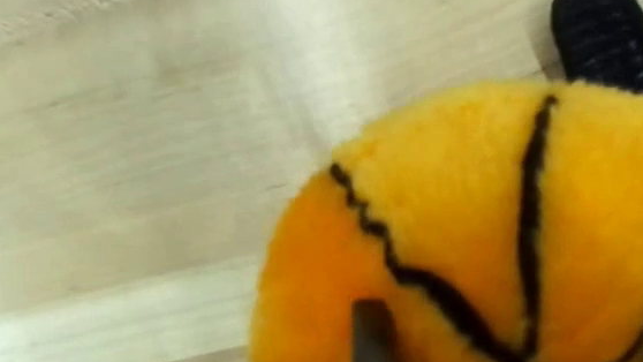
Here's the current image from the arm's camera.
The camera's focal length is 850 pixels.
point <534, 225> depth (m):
0.14
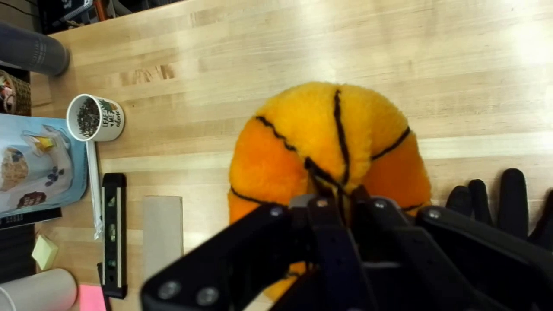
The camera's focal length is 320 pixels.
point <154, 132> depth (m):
0.56
